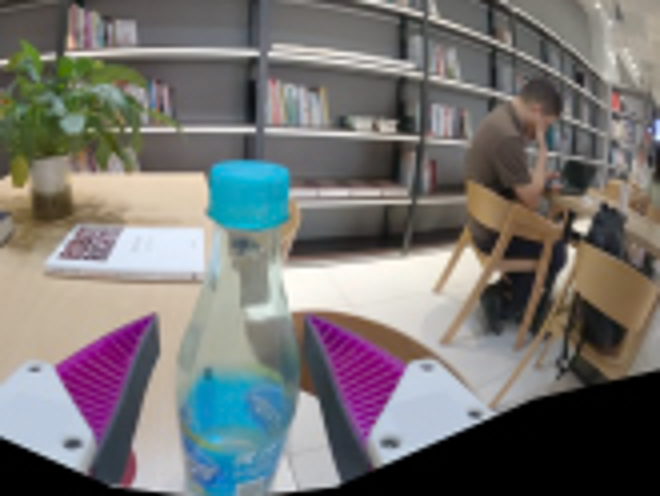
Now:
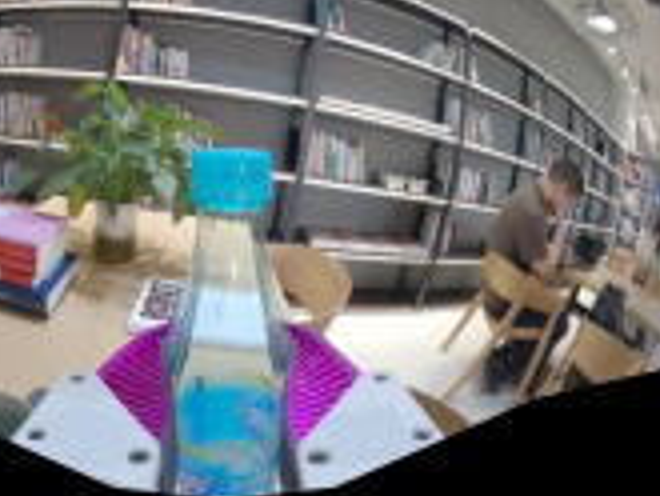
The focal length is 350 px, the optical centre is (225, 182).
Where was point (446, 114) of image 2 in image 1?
[408, 50]
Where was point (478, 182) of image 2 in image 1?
[451, 117]
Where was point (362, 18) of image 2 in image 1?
out of view
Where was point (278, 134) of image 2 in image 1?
[235, 88]
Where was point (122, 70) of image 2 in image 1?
[71, 47]
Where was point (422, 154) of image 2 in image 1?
[388, 93]
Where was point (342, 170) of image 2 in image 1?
[304, 116]
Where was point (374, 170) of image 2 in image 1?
[339, 113]
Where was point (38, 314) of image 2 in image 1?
out of view
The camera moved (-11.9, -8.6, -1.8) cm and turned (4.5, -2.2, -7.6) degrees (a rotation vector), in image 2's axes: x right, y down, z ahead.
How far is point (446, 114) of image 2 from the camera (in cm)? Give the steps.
Match in image 1: (408, 50)
Lens distortion: too large to triangulate
Depth ≈ 207.2 cm
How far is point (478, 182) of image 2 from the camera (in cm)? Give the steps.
Match in image 1: (451, 117)
Lens distortion: too large to triangulate
Depth ≈ 211.6 cm
